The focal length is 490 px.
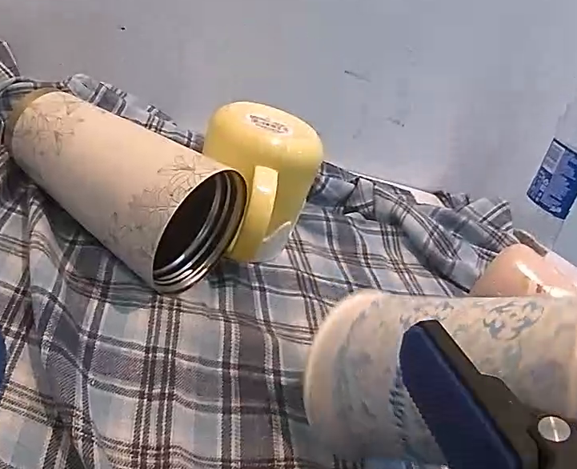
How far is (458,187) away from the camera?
64.4 cm

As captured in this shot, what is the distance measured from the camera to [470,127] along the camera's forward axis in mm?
596

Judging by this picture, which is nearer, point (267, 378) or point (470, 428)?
point (470, 428)

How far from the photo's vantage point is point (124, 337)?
247 millimetres

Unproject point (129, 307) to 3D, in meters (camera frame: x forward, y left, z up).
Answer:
(0.266, 0.089, -0.043)

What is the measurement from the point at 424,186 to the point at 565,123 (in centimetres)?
20.6

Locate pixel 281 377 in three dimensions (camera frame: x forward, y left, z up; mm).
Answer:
(267, 2, -80)

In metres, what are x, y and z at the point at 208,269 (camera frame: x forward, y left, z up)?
(0.315, 0.051, -0.023)

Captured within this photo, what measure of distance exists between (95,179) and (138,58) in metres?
0.25

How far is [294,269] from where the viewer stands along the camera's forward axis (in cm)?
36.5

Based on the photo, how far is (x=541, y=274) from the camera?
0.32 metres

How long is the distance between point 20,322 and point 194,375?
0.310 feet

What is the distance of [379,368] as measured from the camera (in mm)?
189

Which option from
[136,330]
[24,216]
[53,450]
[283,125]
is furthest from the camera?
[283,125]

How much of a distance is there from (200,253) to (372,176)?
336mm

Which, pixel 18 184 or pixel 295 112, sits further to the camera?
pixel 295 112

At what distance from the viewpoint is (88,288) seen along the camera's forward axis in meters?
0.27

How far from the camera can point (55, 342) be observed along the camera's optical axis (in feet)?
0.68

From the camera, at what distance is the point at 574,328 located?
0.449ft

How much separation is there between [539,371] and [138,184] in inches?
8.29

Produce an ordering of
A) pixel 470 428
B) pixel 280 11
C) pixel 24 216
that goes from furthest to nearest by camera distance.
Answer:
pixel 280 11
pixel 24 216
pixel 470 428

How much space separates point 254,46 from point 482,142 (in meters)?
0.33
